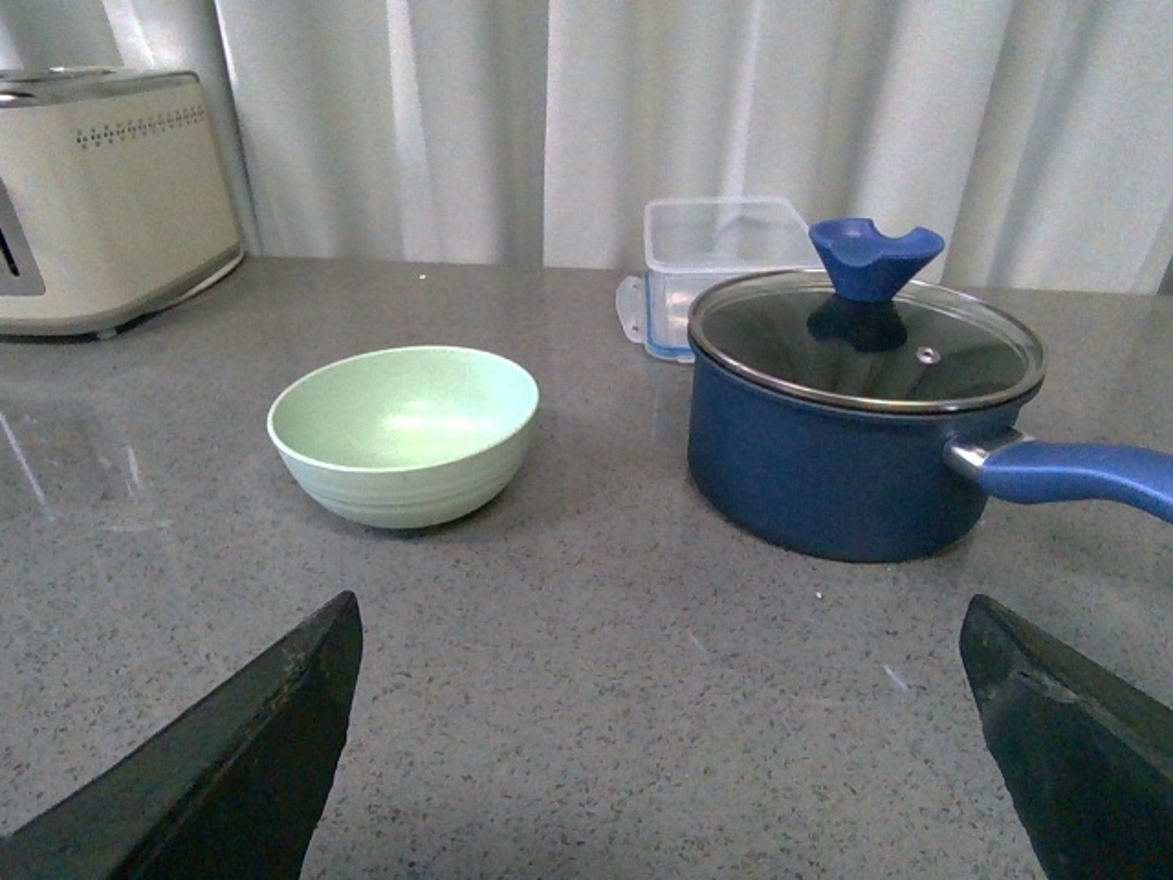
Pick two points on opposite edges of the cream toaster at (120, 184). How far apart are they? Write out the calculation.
Real size ≈ 20.2 cm
Endpoints: (120, 70), (120, 323)
Size in pixels = 323 − 70 = 253 px
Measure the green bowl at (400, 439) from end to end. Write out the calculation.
Real size ≈ 11.9 cm
Endpoints: (270, 437), (528, 437)
Size in pixels = 528 − 270 = 258 px
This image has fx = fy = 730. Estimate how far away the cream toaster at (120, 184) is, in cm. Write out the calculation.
Distance from the camera = focal length × real size / size in pixels = 730 × 20.2 / 253 = 58.3 cm
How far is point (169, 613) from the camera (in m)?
0.31
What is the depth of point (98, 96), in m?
0.54
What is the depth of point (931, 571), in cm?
33.6
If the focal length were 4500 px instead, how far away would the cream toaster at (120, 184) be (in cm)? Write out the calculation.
Distance from the camera = focal length × real size / size in pixels = 4500 × 20.2 / 253 = 359.3 cm
